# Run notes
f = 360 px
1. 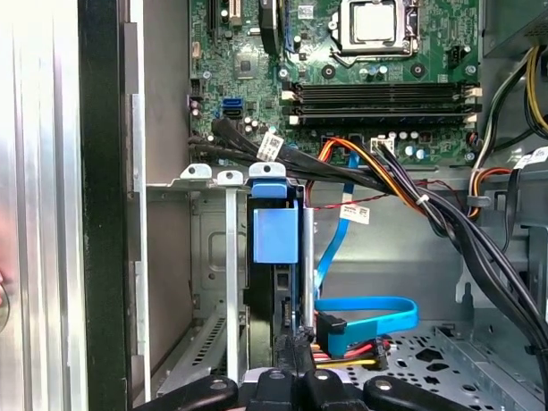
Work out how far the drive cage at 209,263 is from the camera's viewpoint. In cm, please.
32.5 cm.
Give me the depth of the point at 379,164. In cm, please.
25.4 cm.
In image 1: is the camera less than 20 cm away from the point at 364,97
No.
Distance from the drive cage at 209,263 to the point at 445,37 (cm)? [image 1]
28.2 cm.
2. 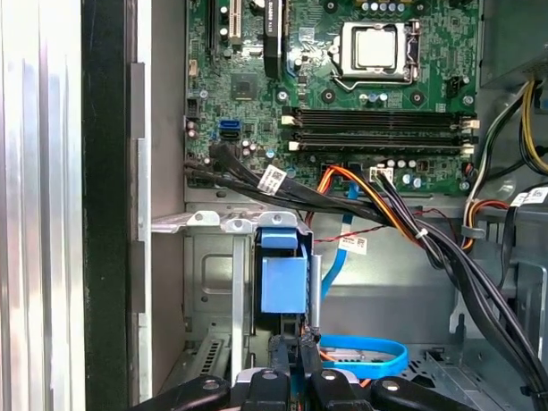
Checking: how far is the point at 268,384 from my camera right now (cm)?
10.8 cm.
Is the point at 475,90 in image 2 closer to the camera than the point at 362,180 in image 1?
No.
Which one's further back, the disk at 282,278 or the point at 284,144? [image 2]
The point at 284,144.
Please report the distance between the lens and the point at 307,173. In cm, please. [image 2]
30.0 cm.
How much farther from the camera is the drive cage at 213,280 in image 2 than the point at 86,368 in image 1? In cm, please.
16.0 cm.
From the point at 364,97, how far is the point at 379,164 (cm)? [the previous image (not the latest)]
7.5 cm.
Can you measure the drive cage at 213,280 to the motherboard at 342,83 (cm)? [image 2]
20.3 cm.
